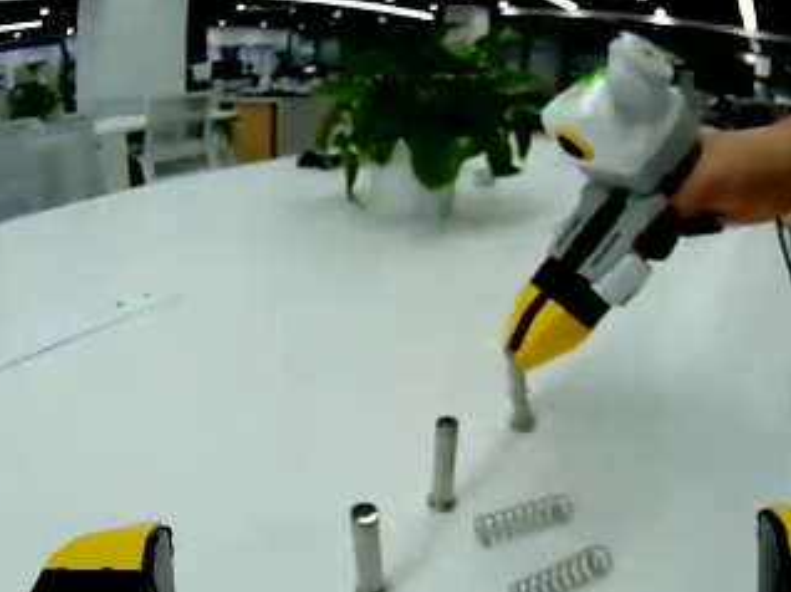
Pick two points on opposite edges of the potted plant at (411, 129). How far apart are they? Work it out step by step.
Physical span ≈ 30.8 cm
Edge pixels: (343, 170), (516, 66)
Span in pixels = √((516 - 343)² + (170 - 66)²) = 202 px
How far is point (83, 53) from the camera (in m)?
4.14
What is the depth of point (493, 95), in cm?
72.0
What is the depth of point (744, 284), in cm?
63.6
